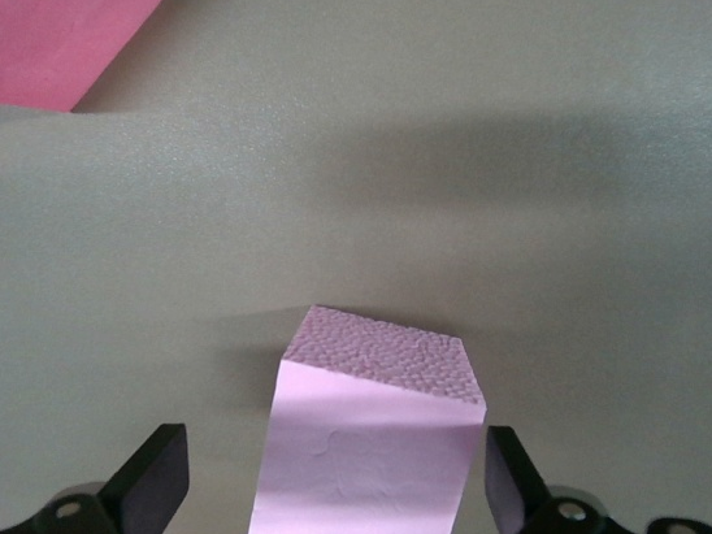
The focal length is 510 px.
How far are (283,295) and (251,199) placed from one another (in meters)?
0.039

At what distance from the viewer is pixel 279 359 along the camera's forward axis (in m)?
0.205

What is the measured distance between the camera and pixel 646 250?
0.612ft

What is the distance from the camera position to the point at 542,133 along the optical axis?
0.592 ft

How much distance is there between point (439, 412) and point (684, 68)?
148 millimetres

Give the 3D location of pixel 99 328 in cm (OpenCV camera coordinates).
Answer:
(-10.5, 2.5, 20.7)

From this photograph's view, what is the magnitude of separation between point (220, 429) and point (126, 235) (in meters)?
0.088

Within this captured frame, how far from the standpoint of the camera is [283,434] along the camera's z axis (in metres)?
0.144

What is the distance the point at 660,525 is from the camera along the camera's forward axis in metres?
0.097

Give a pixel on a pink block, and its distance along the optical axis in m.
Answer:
(372, 461), 0.144 m

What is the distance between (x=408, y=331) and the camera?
0.192 meters

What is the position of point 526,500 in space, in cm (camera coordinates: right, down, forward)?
(3.9, 5.3, 11.3)

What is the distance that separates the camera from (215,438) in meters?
0.214

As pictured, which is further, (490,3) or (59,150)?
(59,150)

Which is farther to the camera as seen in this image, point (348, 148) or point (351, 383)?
point (348, 148)

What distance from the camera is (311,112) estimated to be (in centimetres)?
18.4

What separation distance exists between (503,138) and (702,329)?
0.356ft

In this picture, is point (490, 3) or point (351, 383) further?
point (490, 3)
